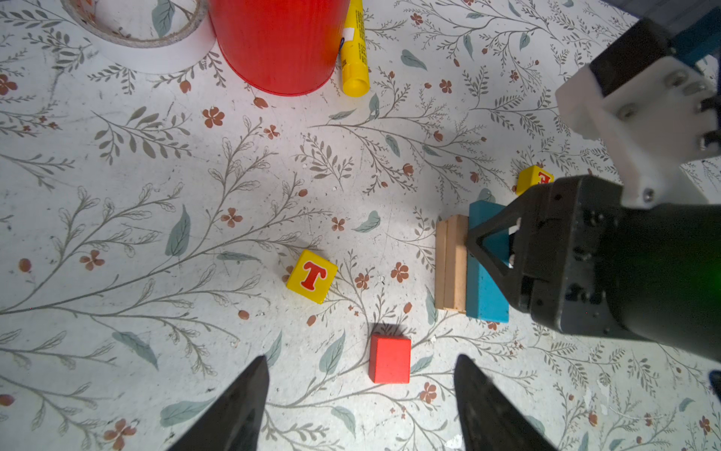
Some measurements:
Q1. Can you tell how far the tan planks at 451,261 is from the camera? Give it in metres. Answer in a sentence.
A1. The camera is separated from the tan planks at 451,261 by 0.22 m.

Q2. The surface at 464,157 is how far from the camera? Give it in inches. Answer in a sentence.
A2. The estimated depth of the surface at 464,157 from the camera is 11 in.

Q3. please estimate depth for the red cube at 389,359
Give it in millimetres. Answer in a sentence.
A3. The z-distance from the camera to the red cube at 389,359 is 196 mm.

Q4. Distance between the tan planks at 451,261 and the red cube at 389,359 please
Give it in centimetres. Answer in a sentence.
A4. The tan planks at 451,261 and the red cube at 389,359 are 9 cm apart.

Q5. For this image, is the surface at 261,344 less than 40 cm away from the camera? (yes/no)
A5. Yes

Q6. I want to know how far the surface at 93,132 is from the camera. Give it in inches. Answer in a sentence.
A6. The z-distance from the camera to the surface at 93,132 is 7 in.

